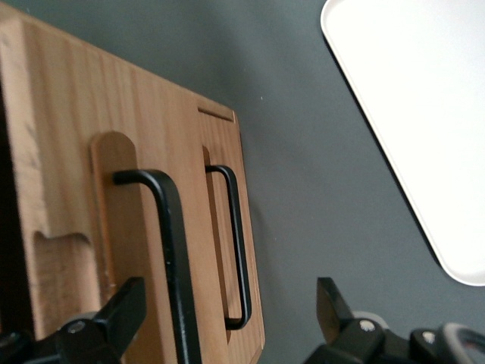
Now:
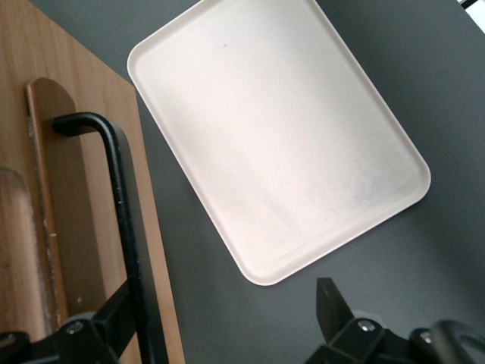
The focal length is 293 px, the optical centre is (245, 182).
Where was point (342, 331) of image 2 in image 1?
on the gripper
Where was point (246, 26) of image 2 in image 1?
out of view
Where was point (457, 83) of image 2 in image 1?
out of view
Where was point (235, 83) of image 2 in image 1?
[463, 39]
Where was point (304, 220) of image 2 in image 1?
out of view
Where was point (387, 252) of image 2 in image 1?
out of view
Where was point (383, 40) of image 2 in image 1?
out of view
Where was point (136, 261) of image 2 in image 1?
moved
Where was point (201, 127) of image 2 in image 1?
[407, 94]
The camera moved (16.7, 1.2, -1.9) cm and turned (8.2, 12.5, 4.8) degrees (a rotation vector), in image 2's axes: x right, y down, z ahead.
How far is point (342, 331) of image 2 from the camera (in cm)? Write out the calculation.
Match in image 1: it moves with the camera, so can't triangulate
Depth by eye ≈ 9.5 cm
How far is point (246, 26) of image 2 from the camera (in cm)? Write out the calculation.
Match in image 1: out of view, so can't triangulate
Depth by eye ≈ 40.4 cm
